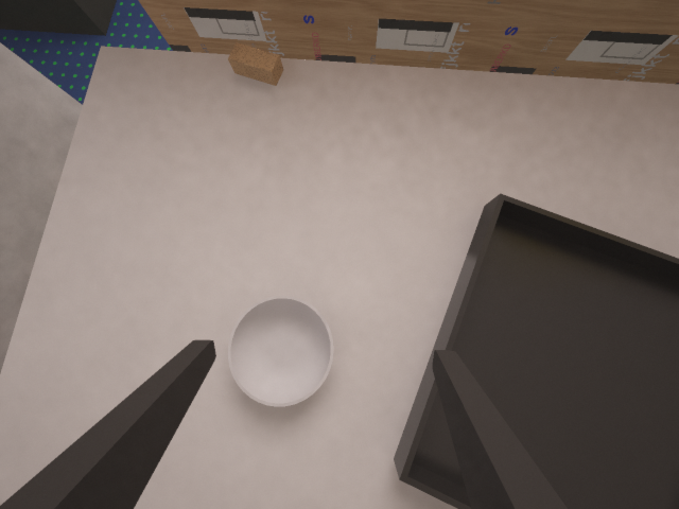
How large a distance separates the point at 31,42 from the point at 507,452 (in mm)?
2238

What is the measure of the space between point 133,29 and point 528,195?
185.0cm

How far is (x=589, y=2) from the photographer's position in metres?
0.409

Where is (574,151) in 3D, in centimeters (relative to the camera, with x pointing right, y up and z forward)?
(28.9, 12.7, 35.6)

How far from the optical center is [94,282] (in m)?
0.350

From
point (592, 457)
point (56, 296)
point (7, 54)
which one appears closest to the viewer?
point (592, 457)

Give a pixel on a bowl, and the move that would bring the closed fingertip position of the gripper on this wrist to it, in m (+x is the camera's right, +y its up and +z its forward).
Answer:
(280, 351), offset (-0.059, -0.073, 0.218)

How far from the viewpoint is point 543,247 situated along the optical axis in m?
0.333

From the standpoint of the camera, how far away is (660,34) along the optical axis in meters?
0.440

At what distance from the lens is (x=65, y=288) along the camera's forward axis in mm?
350

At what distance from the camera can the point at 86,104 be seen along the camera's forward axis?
397mm

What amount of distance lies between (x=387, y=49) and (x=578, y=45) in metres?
0.307

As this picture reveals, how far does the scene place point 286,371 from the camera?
319 mm

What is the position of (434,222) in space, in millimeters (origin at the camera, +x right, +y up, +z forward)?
(114, 39, 347)

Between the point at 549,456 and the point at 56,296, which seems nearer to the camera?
the point at 549,456

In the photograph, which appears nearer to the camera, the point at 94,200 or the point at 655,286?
the point at 655,286

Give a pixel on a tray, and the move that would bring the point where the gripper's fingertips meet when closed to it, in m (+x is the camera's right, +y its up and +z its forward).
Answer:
(561,361), offset (0.244, -0.079, 0.206)

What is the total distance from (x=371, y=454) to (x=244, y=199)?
12.68 inches

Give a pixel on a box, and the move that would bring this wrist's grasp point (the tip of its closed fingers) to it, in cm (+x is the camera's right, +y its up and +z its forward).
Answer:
(256, 64), offset (-10.0, 27.8, 26.4)

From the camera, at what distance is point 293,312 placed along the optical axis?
325 mm
